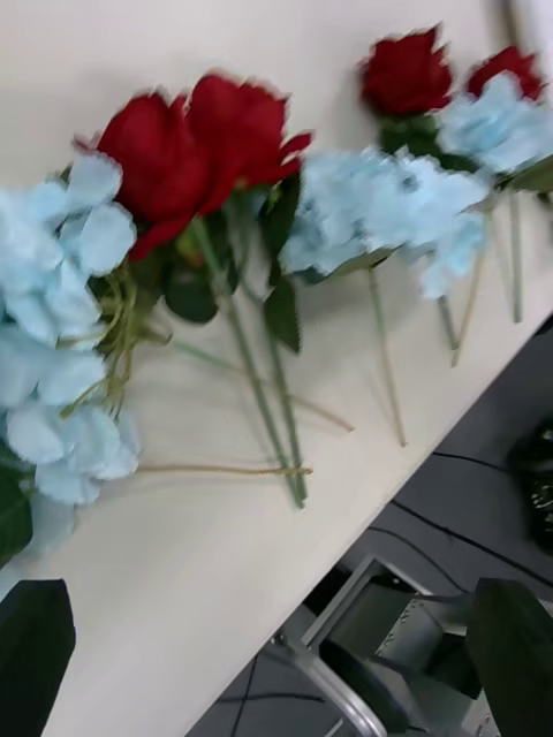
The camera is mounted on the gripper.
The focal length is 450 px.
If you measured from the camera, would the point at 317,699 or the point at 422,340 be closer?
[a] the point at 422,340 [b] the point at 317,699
a
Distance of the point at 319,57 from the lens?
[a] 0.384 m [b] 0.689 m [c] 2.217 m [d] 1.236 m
a
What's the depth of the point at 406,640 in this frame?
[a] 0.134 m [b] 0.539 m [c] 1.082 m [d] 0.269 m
b
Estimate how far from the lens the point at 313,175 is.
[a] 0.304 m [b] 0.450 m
a
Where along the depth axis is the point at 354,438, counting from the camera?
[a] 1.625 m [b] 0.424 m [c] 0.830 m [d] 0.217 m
b
